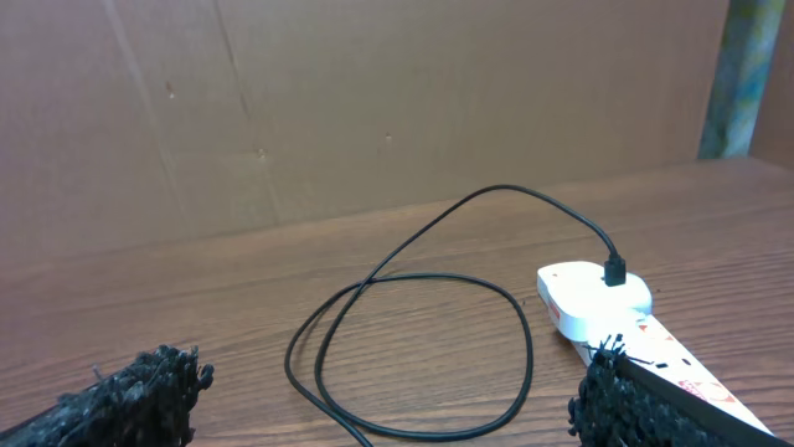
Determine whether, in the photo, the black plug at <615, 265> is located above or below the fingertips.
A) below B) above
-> B
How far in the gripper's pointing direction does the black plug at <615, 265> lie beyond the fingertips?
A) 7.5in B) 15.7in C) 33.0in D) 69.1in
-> A
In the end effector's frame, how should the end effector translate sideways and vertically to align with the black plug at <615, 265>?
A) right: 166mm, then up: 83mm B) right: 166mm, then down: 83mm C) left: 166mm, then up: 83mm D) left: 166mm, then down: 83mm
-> B
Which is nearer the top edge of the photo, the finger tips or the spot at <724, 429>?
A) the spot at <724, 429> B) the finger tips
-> B
